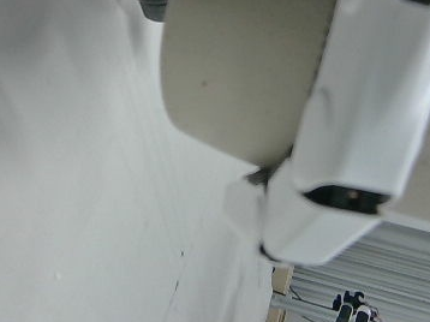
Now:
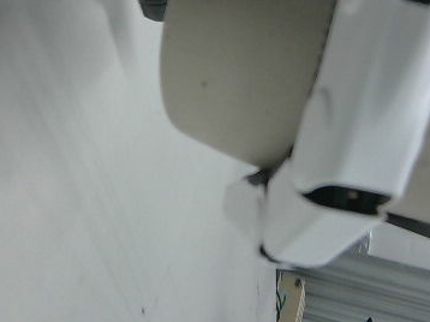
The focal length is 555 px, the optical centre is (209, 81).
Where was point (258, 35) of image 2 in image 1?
moved
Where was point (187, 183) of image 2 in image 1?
hidden
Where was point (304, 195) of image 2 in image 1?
on the gripper
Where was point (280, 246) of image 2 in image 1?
on the gripper
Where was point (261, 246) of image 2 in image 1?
on the gripper
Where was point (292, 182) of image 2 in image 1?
on the gripper
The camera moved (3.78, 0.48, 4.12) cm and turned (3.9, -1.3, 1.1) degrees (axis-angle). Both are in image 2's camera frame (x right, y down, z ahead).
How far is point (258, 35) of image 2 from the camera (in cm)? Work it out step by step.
In image 1: it moved, so can't triangulate
Estimated depth ≈ 10.5 cm
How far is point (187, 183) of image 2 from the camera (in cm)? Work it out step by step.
In image 1: hidden, so can't triangulate
Estimated depth ≈ 45.1 cm
